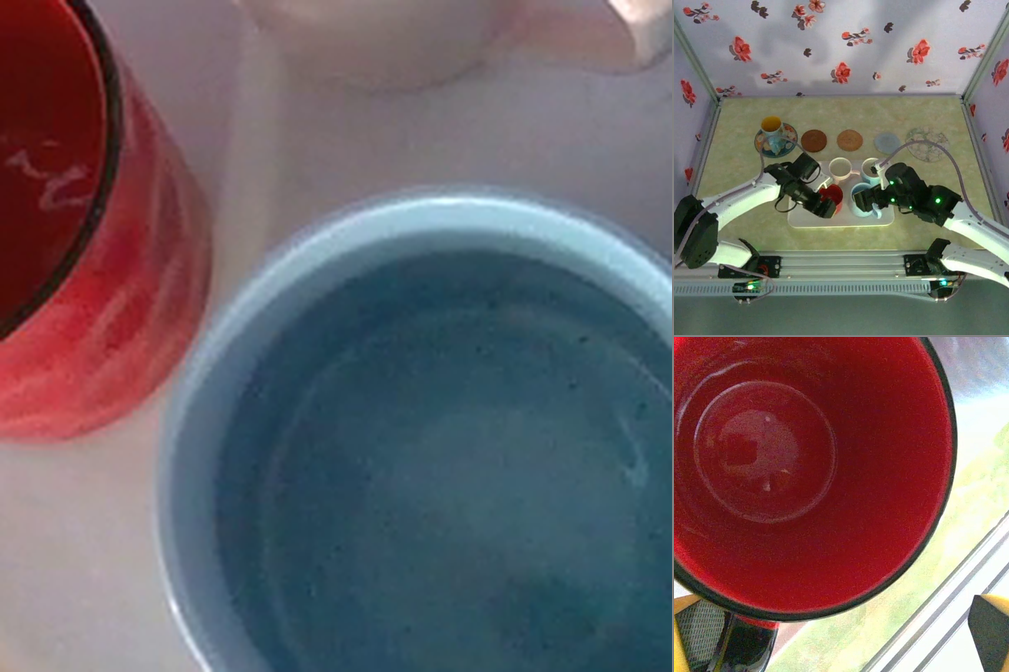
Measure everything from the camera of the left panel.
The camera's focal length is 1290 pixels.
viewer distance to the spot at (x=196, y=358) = 0.205 m
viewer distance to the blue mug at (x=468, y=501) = 0.272 m
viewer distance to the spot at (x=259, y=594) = 0.258 m
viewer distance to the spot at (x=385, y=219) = 0.206 m
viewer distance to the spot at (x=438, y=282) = 0.246 m
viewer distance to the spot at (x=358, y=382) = 0.279 m
